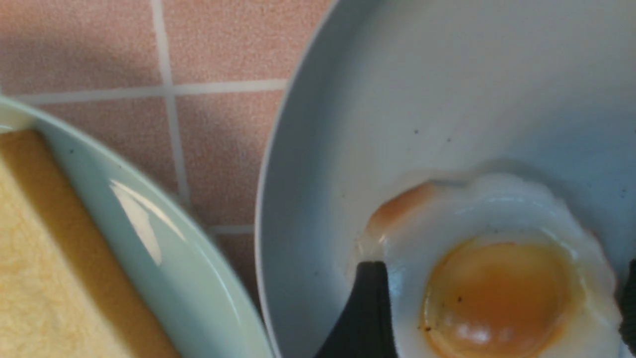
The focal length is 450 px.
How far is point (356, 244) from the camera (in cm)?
12.6
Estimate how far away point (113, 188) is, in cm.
13.1
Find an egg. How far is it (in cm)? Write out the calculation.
Position in the image: (502, 279)
Edge pixels: (349, 266), (609, 266)
Size in the image = 609 − 349 = 260 px
Real size ≈ 6.9 cm
Distance = focal length × real size / size in the image = 450 × 6.9 / 260 = 11.9 cm
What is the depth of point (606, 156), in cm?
11.8
